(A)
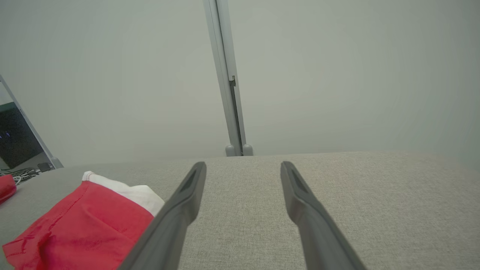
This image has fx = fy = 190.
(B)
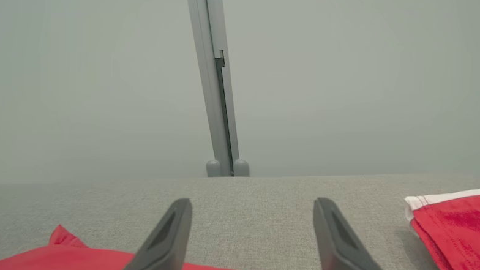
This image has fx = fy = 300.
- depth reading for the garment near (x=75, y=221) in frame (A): 21 cm
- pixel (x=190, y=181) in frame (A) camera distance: 9 cm
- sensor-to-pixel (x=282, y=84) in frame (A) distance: 62 cm
